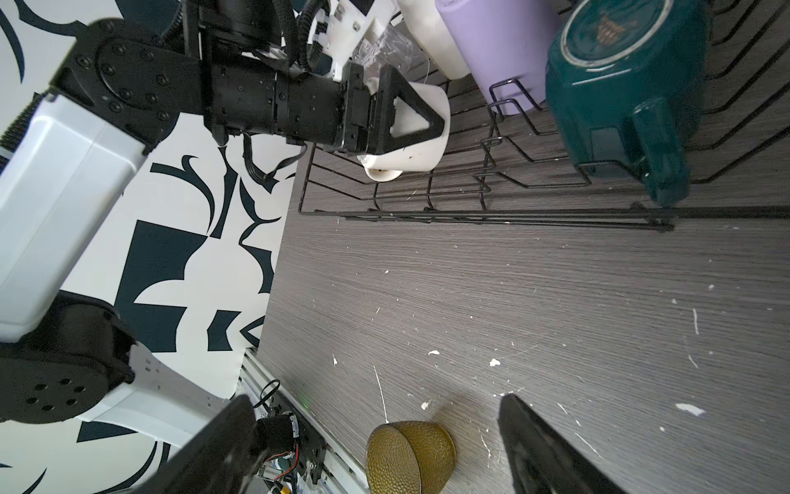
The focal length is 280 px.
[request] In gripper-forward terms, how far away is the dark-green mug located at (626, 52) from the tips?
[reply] 10.6 cm in the pointing direction.
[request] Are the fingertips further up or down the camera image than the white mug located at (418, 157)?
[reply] In the camera image, the fingertips appear further down.
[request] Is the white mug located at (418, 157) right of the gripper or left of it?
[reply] I'm going with right.
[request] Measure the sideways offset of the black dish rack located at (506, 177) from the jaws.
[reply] 13.3 cm to the right, roughly.
